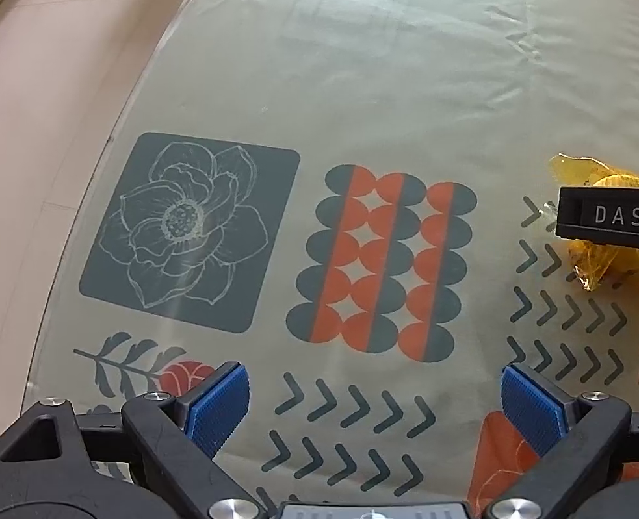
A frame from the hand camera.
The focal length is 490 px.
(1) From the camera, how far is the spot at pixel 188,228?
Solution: 0.242m
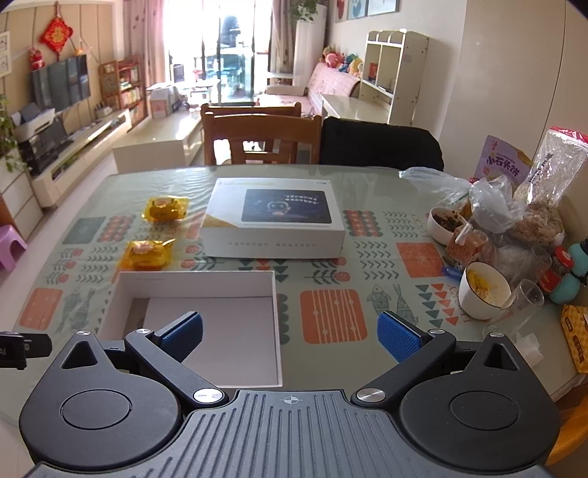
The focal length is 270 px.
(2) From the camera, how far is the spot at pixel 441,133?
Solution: 1.024m
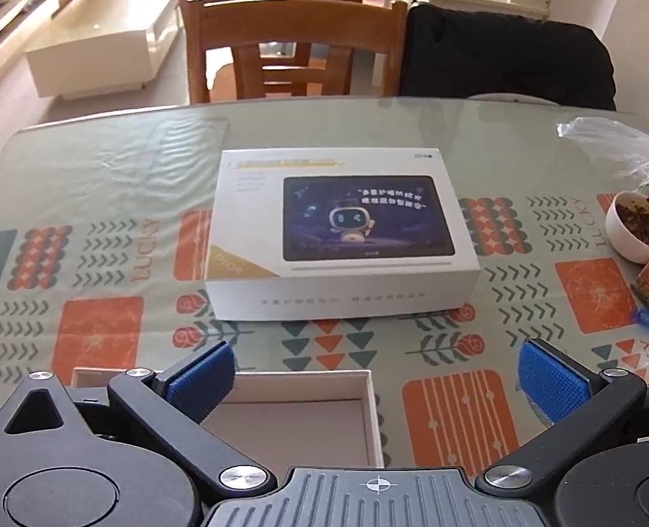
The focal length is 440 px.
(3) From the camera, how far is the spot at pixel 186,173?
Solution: 0.559m
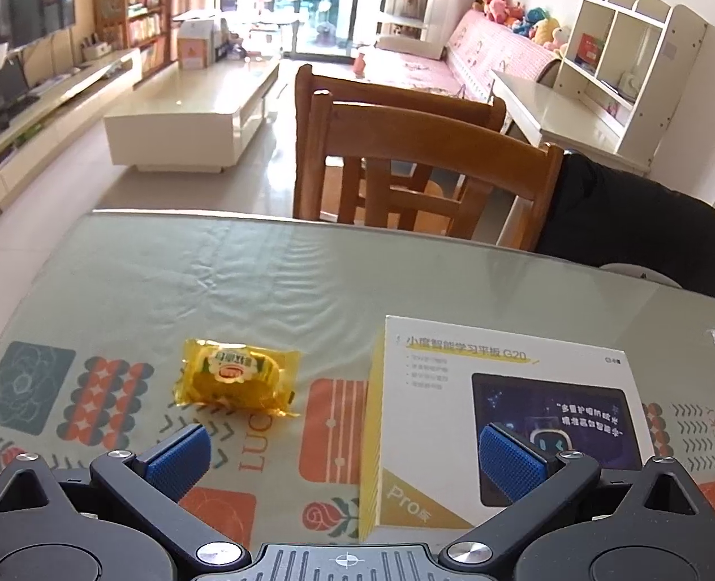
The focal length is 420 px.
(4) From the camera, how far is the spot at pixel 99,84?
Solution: 2.406m
